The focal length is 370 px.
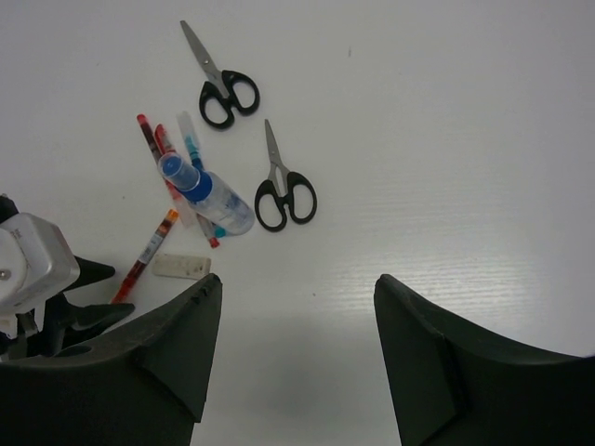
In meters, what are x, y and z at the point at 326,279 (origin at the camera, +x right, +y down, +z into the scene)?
(0.021, 0.047, 0.318)

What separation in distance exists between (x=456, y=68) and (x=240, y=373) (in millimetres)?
343

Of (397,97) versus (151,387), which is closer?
(151,387)

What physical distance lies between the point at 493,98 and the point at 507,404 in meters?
0.345

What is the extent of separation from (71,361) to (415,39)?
1.295 ft

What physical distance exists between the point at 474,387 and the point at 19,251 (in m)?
0.209

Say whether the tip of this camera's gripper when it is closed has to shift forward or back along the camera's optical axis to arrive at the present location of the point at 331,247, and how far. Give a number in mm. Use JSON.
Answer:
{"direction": "forward", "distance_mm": 176}

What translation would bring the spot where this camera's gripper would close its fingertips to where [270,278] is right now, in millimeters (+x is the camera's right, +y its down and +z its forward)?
(-27, 24, 178)

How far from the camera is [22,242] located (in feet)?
0.602

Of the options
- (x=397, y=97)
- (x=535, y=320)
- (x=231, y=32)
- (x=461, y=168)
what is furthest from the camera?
(x=231, y=32)

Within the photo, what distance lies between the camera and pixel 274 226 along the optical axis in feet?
1.107

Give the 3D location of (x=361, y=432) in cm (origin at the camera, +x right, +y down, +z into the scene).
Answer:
(4.6, 16.2, 28.4)

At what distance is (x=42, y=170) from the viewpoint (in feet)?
1.314

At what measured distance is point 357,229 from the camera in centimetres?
32.4

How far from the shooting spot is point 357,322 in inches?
12.01

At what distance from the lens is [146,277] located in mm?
348

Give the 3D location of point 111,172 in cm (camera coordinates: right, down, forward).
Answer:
(-20.2, -5.6, 38.4)

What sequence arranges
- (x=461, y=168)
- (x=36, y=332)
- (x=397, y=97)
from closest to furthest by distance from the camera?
1. (x=36, y=332)
2. (x=461, y=168)
3. (x=397, y=97)

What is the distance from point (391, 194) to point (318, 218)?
0.069m

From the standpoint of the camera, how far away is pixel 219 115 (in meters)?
0.377

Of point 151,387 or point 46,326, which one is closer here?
point 151,387

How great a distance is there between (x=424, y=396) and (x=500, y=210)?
0.263 m

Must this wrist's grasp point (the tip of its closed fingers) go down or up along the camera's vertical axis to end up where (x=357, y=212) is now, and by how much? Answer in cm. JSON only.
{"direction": "up", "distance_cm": 3.5}

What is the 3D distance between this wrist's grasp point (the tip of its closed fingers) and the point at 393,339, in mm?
46

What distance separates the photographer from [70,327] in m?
0.256

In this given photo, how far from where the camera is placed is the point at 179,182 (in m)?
0.233
